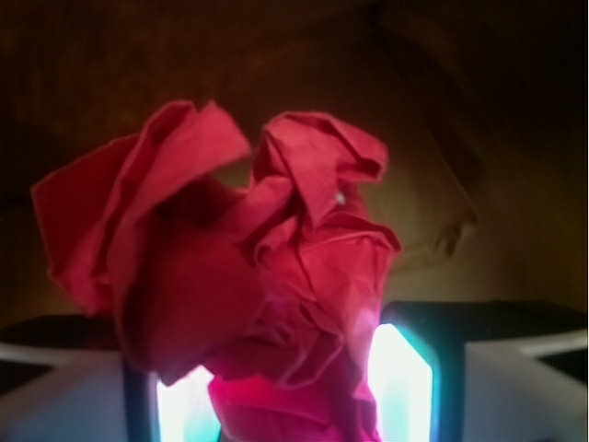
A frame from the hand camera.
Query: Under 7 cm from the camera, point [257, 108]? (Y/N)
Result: N
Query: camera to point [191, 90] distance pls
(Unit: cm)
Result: I'd say 12.9 cm.
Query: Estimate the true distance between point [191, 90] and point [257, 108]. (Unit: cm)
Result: ~2.9 cm
